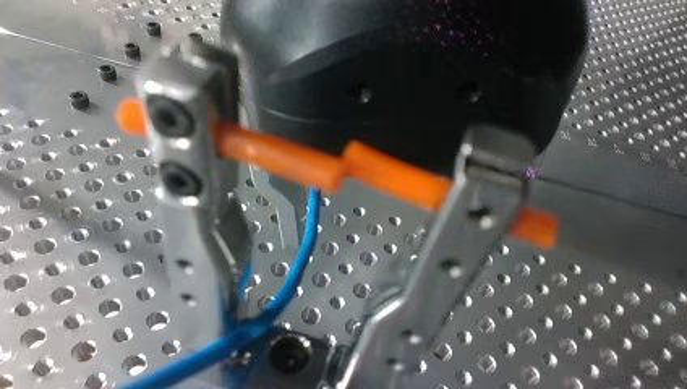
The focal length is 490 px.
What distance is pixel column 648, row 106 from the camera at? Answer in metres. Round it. ~0.40 m
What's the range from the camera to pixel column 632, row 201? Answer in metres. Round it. ~0.31 m
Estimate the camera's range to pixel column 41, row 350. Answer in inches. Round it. ~7 in
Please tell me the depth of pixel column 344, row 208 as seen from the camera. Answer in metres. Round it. ~0.27 m
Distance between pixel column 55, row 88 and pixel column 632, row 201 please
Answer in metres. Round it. ~0.36 m
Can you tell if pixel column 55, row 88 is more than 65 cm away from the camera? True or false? false
